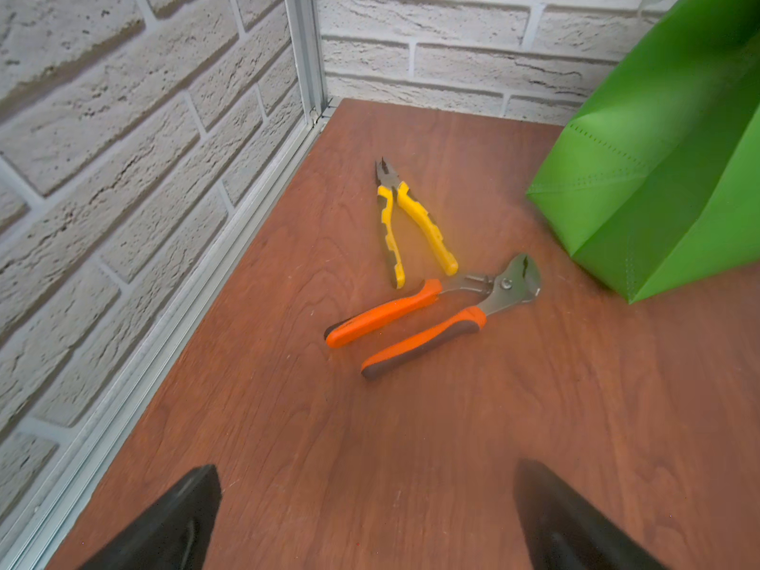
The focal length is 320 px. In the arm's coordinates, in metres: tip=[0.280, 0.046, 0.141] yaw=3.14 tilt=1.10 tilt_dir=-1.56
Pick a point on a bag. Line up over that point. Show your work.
Bag: at (681, 183)
Where the gripper would land: (373, 511)
Error right in the image ≈ 0.208 m
Error up in the image ≈ 0.165 m
Image right, in the arm's axes = (cos(yaw), sin(yaw)) = (cos(3.14), sin(3.14)) = (-1.000, 0.002)
Image up, in the arm's axes = (-sin(yaw), cos(yaw)) = (-0.002, -1.000)
Move = error right × image right + error up × image up = 0.208 × (-1.000, 0.002) + 0.165 × (-0.002, -1.000) = (-0.208, -0.165) m
New position = tip + move = (0.280, 0.046) + (-0.208, -0.165) = (0.072, -0.119) m
Distance to move = √((-0.208)² + (-0.165)²) = 0.265 m
Already lined up (within 0.02 m)? 0.265 ≥ 0.02, so no
